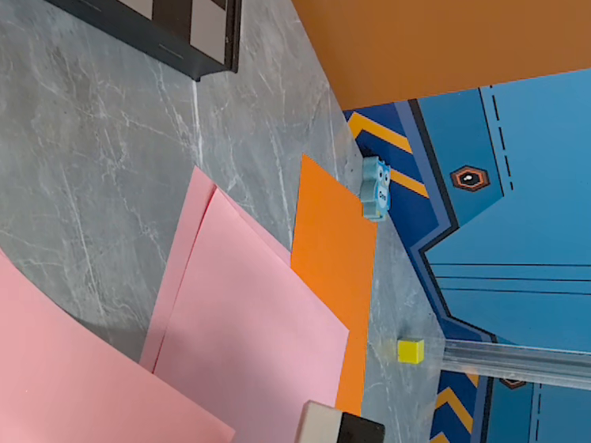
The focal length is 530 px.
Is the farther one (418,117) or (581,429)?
(581,429)

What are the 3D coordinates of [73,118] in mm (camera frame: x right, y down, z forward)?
(-134, -57, 308)

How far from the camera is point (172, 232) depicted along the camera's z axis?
0.38 metres

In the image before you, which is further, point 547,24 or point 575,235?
point 575,235

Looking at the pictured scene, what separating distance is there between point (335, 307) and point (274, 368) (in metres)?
0.14

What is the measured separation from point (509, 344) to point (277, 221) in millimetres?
682

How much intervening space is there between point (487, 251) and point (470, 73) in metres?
0.31

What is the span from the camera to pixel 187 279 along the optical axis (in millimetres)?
391

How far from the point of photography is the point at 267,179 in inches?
19.43

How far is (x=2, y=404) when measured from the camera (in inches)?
10.24

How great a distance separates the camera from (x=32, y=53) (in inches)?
11.26

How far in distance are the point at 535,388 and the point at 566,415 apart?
0.208 ft

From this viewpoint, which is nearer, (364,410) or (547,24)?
(547,24)

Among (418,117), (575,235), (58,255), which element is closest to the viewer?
(58,255)

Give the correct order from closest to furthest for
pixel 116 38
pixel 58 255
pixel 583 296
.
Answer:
pixel 58 255 < pixel 116 38 < pixel 583 296

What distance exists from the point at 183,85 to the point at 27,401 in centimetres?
23.3

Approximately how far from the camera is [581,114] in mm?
587

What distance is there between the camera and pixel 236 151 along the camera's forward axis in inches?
17.76

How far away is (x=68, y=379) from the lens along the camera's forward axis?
29.6 cm

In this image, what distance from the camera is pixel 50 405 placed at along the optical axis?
285 millimetres

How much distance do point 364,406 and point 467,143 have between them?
1.069 feet

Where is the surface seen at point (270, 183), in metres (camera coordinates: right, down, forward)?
(-0.027, -0.032, 0.497)

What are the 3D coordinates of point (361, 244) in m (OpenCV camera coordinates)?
(0.078, 0.029, 0.680)
